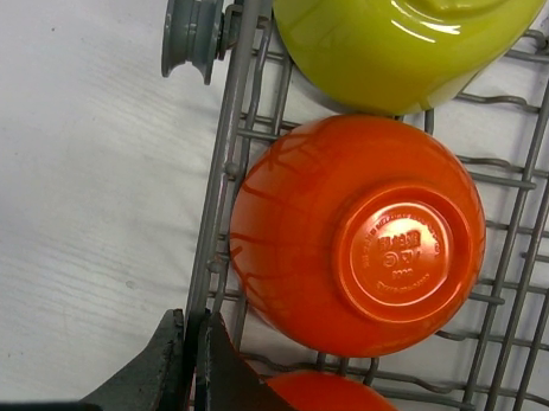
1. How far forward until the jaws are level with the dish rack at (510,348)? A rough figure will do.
Looks like 2 inches.
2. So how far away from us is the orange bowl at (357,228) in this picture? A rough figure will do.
Around 6 inches.
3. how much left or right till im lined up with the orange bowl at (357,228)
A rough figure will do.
That's 2 inches right.
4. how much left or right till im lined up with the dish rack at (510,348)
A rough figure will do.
My estimate is 6 inches right.
